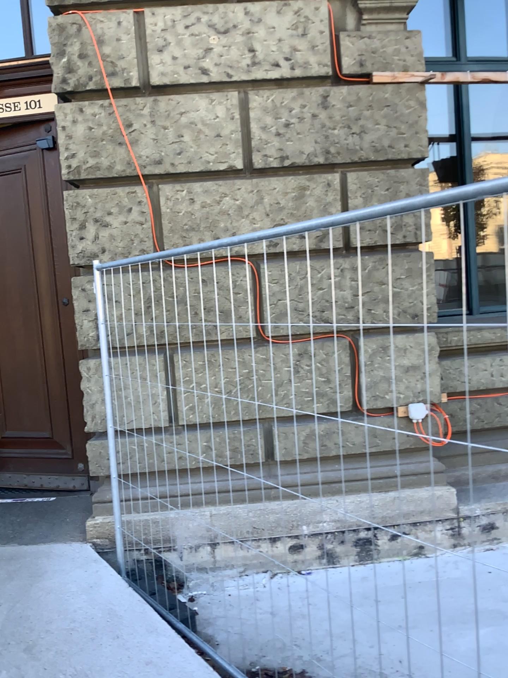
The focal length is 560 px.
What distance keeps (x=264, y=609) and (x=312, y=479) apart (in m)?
0.84

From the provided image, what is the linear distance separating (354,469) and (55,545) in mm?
1881

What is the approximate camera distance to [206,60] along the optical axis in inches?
131

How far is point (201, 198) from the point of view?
3.36 metres

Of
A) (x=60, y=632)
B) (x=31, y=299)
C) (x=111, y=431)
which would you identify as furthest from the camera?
(x=31, y=299)

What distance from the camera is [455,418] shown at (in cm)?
387

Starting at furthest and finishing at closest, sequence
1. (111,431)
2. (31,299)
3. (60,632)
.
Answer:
(31,299)
(111,431)
(60,632)

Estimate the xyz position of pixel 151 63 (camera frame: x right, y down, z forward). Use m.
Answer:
(-0.60, -1.59, 3.31)

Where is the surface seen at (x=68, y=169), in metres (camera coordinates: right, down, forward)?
(-1.10, -0.96, 3.33)

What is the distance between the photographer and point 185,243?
11.0 feet

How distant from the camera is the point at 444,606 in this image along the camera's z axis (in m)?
2.90

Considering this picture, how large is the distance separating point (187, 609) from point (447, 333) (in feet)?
7.93

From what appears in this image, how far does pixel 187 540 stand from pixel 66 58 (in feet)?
9.72

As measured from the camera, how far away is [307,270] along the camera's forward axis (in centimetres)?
198

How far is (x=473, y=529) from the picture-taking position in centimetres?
358

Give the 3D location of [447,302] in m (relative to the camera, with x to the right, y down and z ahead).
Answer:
(1.45, -0.22, 4.17)

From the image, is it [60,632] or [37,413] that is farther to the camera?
[37,413]

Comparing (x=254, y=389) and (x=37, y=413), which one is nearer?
(x=254, y=389)

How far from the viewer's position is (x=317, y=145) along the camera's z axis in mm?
3379

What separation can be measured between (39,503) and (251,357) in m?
1.94

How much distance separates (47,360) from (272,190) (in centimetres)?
223

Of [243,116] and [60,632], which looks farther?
[243,116]

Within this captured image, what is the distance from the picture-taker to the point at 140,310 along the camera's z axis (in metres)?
2.97
